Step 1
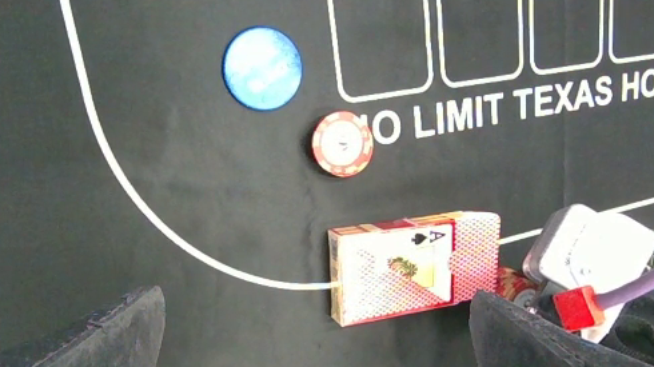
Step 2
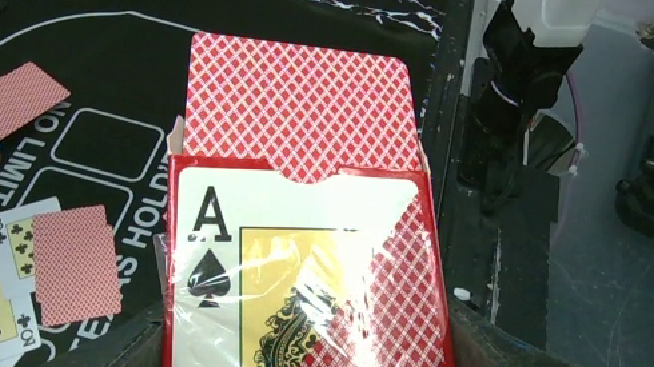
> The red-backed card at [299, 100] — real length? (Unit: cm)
~6.1 cm
